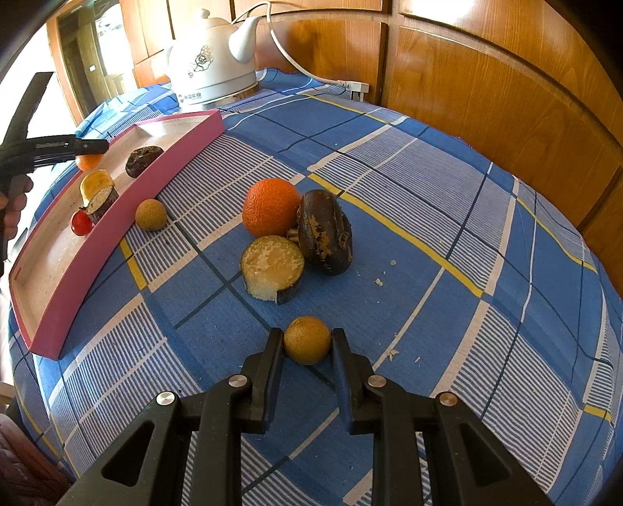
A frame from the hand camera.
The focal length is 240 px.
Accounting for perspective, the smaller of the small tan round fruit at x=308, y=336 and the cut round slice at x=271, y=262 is the small tan round fruit.
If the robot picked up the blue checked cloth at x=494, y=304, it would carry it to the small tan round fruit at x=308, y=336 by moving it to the left in the frame.
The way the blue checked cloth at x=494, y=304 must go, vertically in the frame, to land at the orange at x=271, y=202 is up.
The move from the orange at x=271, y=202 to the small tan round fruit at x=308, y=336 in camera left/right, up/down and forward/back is 21 millimeters to the right, 69 millimeters down and 25 millimeters back.
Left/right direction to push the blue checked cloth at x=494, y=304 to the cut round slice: left.
